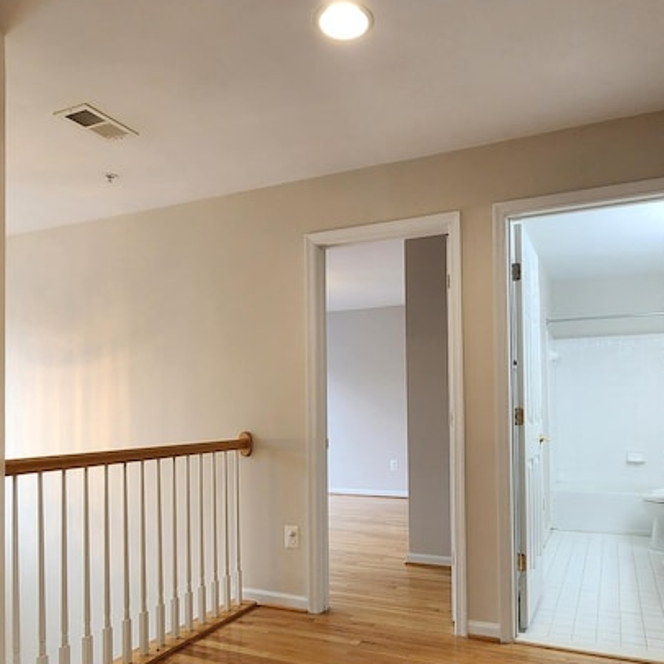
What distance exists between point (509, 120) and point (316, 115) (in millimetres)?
823

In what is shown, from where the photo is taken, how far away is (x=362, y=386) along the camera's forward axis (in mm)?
7371

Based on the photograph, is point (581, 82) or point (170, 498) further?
point (170, 498)

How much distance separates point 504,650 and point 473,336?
1418 mm

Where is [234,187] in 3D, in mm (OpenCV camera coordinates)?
(-530, -788, 3285)

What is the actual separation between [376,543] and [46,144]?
3.48m

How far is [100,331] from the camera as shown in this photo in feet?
12.1

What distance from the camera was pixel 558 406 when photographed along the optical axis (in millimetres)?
5201

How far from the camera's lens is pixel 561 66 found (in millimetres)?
2077

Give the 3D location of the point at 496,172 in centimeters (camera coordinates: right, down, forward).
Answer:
(77, -73, 265)

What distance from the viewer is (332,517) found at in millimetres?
5604

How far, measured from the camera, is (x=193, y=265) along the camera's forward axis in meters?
3.44

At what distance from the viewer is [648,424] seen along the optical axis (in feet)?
15.8

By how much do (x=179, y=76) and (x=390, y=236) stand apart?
117cm

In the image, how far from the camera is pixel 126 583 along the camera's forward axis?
235 cm

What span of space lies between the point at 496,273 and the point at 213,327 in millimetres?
1648

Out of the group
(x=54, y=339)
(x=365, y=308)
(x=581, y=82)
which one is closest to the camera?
(x=581, y=82)

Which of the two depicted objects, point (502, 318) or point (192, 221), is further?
point (192, 221)

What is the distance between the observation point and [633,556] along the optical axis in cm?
377

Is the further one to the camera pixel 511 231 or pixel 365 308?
pixel 365 308

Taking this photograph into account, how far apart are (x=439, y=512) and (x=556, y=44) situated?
9.34ft

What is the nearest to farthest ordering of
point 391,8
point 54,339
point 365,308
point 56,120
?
point 391,8
point 56,120
point 54,339
point 365,308

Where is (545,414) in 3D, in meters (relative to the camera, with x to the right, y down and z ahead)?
(1.58, 0.61, 3.95)
